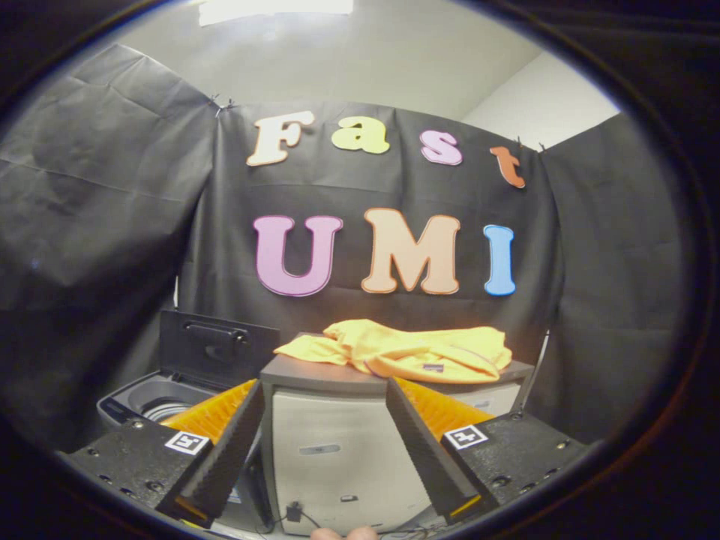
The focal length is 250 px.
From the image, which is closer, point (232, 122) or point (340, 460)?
point (340, 460)

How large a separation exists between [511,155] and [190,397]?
1.614 metres

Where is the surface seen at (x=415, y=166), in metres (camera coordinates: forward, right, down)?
(0.811, 0.213, -0.433)

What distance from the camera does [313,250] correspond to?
73.7cm

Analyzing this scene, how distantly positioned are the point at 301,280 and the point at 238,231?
0.288 meters

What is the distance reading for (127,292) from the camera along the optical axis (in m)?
0.452

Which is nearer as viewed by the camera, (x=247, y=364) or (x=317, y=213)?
(x=247, y=364)

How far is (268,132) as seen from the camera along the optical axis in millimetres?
750

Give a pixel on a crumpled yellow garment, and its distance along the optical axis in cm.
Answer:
[407,349], 26.4 cm

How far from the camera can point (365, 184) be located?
770 mm

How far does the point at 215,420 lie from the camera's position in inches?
2.96

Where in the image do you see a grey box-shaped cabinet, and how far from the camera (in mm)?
(331, 442), 221 mm

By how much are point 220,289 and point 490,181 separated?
44.22 inches

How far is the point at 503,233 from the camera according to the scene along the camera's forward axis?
0.814 meters

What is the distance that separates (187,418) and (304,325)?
669 millimetres

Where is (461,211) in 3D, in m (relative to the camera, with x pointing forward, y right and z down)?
(0.806, 0.366, -0.237)

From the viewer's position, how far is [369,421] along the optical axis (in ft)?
0.740

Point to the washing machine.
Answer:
[163, 402]

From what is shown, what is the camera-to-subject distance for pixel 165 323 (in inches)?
18.61

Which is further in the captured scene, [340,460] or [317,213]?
[317,213]
